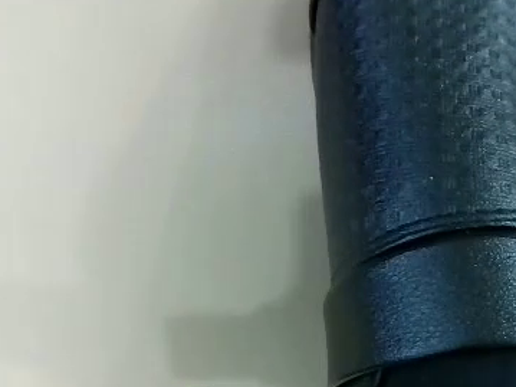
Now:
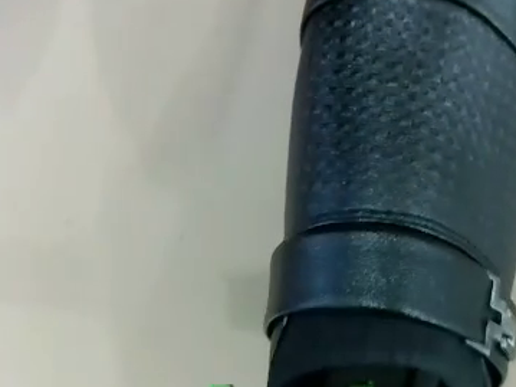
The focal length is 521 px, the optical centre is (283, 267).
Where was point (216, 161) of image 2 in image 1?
out of view
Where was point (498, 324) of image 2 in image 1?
on the gripper
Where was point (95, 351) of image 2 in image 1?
out of view
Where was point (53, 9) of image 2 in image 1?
out of view
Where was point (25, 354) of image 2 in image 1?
out of view
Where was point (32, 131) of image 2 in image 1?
out of view
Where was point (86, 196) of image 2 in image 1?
out of view
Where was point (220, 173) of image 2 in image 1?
out of view
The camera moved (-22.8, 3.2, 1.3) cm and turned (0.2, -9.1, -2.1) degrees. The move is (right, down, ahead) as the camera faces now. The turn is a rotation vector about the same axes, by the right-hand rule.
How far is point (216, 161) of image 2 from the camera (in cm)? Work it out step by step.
Match in image 1: out of view, so can't triangulate
Depth ≈ 21.5 cm
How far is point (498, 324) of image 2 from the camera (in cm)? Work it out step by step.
Match in image 1: it moves with the camera, so can't triangulate
Depth ≈ 13.1 cm
